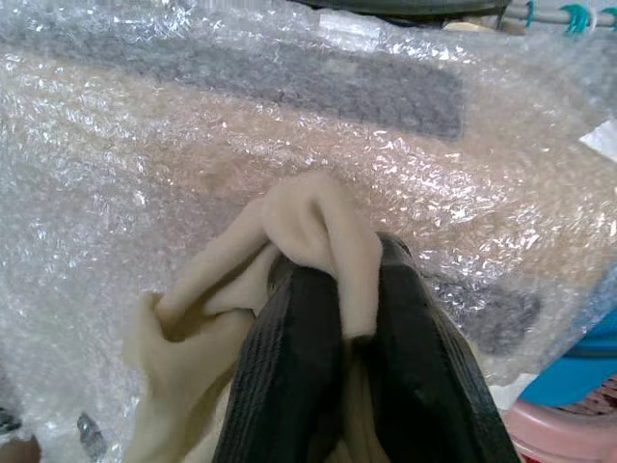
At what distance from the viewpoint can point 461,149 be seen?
0.185 metres

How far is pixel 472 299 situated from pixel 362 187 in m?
0.087

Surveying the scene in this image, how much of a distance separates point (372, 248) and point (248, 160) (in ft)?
0.509

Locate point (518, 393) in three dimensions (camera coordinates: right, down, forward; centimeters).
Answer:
(12.3, 9.8, 22.8)

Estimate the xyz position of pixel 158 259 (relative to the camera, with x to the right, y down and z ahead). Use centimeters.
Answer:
(-9.1, 2.0, 23.6)

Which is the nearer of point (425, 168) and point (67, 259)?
point (425, 168)

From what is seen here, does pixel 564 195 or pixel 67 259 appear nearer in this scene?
pixel 564 195

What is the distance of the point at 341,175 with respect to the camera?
20.4 cm

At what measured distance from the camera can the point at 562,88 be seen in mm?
188

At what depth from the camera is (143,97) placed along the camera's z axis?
213mm

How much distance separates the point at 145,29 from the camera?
21.8cm

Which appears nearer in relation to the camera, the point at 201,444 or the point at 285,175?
the point at 201,444

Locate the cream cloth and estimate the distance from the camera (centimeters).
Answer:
[290, 251], 7.2 centimeters

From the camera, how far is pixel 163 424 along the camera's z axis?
8.8cm

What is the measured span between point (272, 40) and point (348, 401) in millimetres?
201

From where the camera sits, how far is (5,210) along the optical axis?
24.9 cm

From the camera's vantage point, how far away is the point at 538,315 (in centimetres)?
20.9

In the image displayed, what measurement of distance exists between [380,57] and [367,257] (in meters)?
0.170
